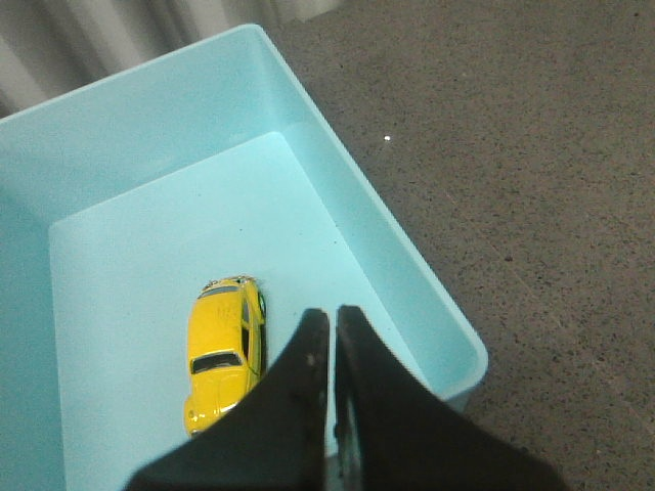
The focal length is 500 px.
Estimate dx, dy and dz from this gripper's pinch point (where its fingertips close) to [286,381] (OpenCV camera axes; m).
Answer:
(-0.006, -0.009, -0.038)

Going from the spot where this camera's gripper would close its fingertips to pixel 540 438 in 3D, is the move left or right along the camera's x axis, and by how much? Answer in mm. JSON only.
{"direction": "right", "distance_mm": 116}

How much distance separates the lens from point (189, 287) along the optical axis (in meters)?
0.367

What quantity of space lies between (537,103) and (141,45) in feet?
1.321

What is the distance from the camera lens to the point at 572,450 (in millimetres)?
270

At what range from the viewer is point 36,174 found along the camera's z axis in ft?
1.286

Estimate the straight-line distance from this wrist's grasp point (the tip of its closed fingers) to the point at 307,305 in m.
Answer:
0.228

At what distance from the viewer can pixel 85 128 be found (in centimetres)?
38.2

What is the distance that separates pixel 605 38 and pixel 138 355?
0.482 meters

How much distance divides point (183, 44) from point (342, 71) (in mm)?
189

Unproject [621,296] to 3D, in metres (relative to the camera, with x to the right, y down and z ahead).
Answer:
(0.183, 0.044, 0.318)

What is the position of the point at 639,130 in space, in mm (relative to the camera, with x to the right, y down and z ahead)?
(243, -74, 398)

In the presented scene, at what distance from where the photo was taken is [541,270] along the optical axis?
0.337m

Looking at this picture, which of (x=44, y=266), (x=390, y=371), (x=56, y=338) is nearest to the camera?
(x=390, y=371)

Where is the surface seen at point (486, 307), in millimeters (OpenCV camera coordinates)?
(102, 53, 327)

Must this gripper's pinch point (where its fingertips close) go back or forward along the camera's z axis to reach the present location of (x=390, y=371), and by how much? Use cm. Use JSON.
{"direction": "back", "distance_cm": 3.4}

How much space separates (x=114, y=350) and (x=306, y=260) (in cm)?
14.4

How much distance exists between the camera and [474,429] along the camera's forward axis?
67 mm

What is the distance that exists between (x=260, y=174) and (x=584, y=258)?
252 millimetres

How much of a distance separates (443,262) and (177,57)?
242mm

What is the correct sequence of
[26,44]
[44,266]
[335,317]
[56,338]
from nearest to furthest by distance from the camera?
[335,317], [56,338], [44,266], [26,44]

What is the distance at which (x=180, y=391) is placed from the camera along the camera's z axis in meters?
0.320

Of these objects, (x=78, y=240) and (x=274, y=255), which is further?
(x=78, y=240)

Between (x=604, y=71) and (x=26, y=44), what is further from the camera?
(x=26, y=44)

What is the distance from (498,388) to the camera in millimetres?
295

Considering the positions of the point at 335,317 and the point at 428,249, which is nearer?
the point at 335,317

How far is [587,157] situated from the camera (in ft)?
1.278
